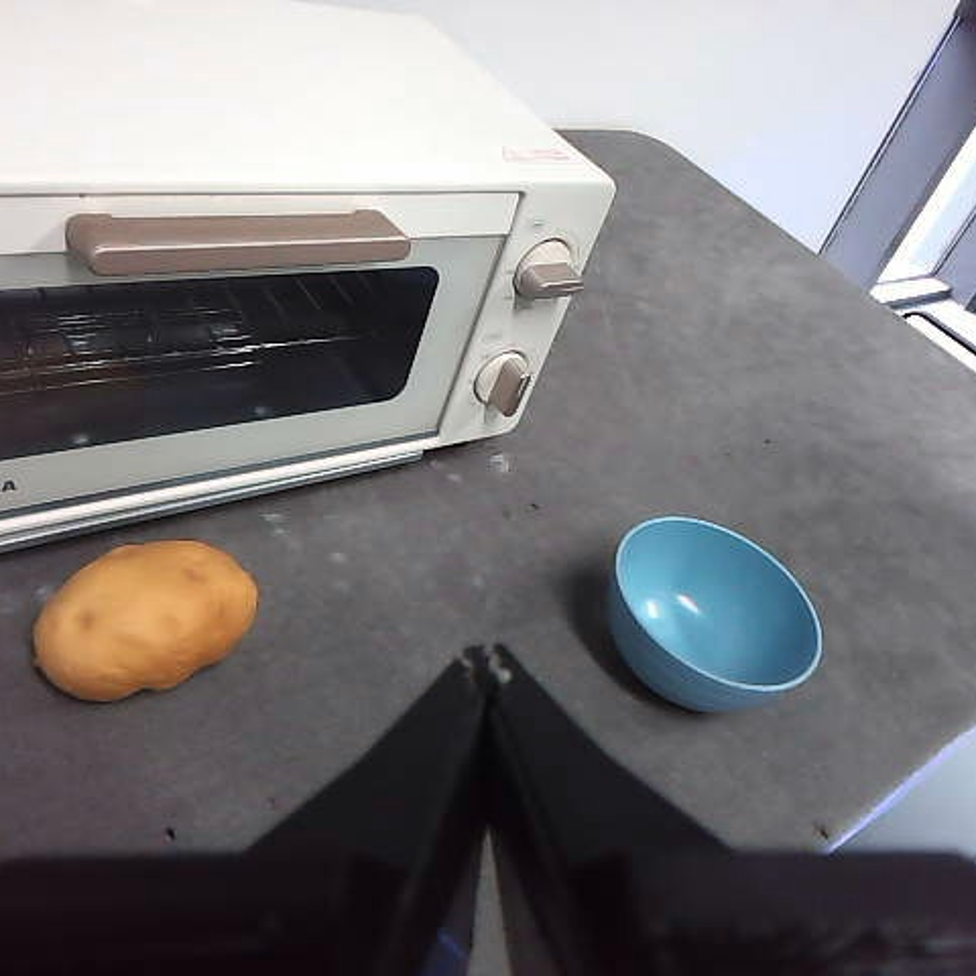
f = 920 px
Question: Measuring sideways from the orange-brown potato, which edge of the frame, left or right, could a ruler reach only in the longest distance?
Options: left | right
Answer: right

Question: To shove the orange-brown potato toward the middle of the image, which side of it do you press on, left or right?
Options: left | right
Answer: left

